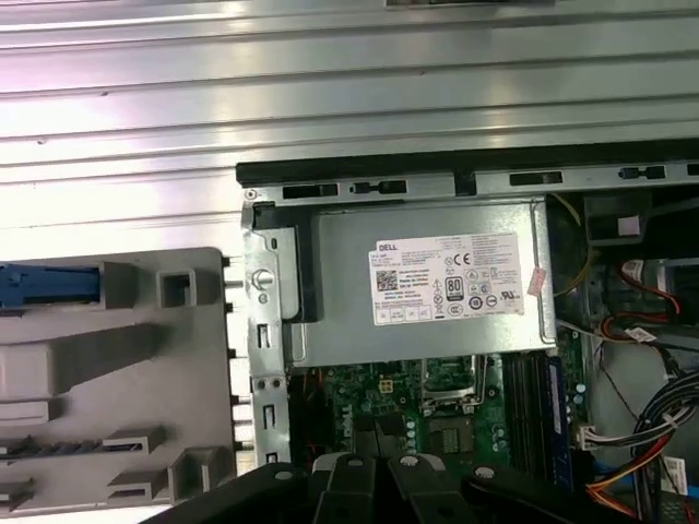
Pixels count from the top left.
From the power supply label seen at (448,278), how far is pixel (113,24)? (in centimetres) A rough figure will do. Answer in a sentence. Going straight from the power supply label seen at (448,278) to pixel (113,24) covers 38 cm.
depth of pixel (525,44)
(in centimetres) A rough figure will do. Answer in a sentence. The estimated depth of pixel (525,44) from the camera is 39 cm.
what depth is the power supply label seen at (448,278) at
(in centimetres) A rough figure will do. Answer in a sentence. The camera's distance to the power supply label seen at (448,278) comes out to 22 cm.
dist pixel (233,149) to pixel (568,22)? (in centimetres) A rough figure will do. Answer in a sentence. The actual distance between pixel (233,149) and pixel (568,22) is close to 32 cm.
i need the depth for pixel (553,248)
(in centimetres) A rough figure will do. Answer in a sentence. The range from the camera to pixel (553,248) is 37 cm.
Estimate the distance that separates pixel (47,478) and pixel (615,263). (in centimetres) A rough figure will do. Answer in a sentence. As the crow flies, pixel (47,478) to pixel (615,263) is 49 cm.
